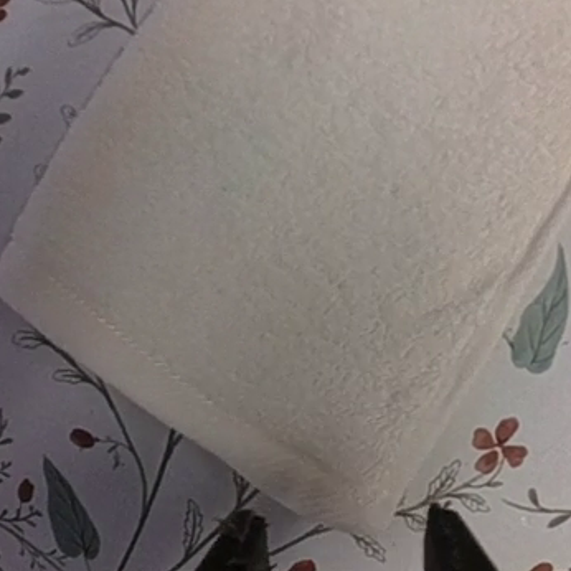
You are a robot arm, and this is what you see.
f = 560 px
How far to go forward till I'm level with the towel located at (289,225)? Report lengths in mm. 63 millimeters.
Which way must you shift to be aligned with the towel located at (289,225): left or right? Left.
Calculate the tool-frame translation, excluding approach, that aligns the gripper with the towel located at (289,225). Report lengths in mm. 14 millimeters to the left; 34 millimeters up.
